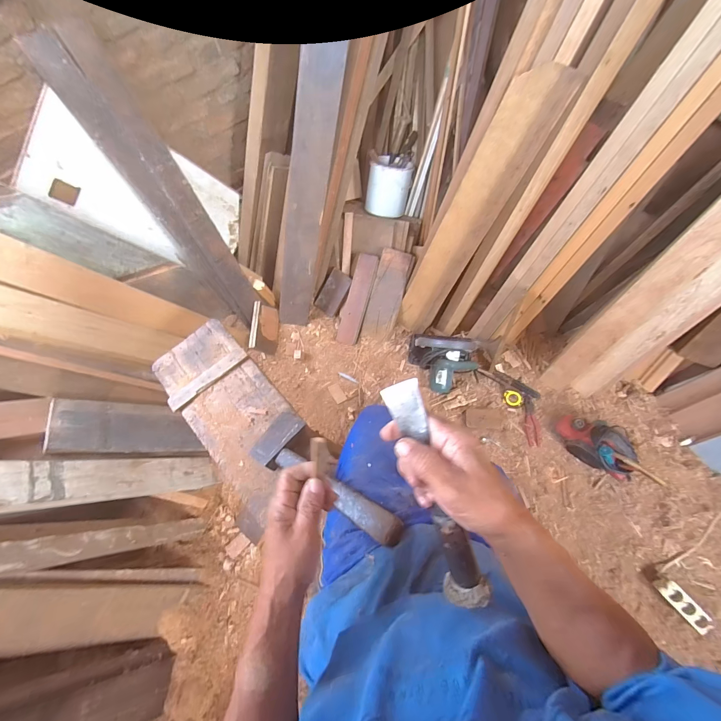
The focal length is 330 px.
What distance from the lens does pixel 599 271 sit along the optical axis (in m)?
1.213

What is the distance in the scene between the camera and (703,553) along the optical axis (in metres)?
1.119

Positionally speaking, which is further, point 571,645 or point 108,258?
point 108,258

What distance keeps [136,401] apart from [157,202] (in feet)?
2.044

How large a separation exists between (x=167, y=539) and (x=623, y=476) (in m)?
1.516

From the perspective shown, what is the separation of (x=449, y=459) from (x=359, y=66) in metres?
1.107

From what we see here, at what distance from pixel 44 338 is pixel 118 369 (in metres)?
0.178

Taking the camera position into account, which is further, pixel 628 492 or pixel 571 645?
pixel 628 492

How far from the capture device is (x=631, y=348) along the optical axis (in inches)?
43.37

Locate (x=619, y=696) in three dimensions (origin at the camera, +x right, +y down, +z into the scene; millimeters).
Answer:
(219, 284, 279)

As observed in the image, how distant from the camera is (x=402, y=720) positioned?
0.811 ft

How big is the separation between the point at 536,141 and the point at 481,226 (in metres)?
0.245

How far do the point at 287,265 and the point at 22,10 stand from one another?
844 millimetres

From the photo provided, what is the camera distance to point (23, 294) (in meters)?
0.837

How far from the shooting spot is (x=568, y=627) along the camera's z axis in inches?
11.92

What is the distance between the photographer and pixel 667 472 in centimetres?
124.2

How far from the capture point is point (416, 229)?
4.591 ft

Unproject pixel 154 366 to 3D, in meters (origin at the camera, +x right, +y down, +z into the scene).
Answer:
(-0.475, 0.014, 0.763)

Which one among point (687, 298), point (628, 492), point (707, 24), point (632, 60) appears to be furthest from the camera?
point (628, 492)

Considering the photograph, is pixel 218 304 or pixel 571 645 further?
pixel 218 304

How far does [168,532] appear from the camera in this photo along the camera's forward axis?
958 millimetres

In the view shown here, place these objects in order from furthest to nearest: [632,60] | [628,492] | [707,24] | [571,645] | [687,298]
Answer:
[628,492] > [687,298] > [632,60] > [707,24] > [571,645]

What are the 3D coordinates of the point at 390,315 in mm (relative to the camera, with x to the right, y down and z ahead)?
(128, -188, 1385)
